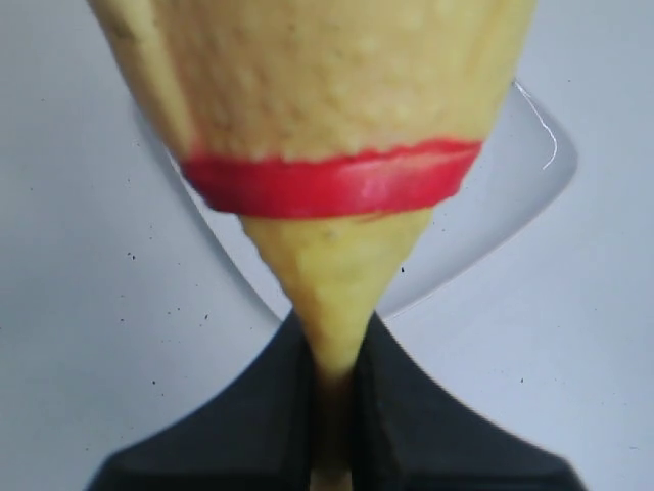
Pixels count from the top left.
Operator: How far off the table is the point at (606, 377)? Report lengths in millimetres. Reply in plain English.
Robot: It's 0 mm up.
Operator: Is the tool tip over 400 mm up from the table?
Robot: No
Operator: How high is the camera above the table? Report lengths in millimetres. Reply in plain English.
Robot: The camera is at 319 mm.
